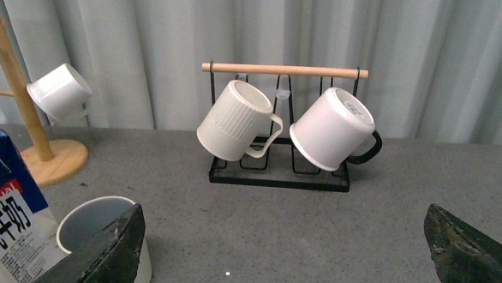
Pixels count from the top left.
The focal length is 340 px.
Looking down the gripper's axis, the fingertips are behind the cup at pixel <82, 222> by 19 cm.
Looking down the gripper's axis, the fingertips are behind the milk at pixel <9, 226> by 14 cm.
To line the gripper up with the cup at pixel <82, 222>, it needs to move 19 cm left.
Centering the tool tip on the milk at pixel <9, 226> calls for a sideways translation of 22 cm left.
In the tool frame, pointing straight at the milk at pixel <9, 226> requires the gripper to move down.
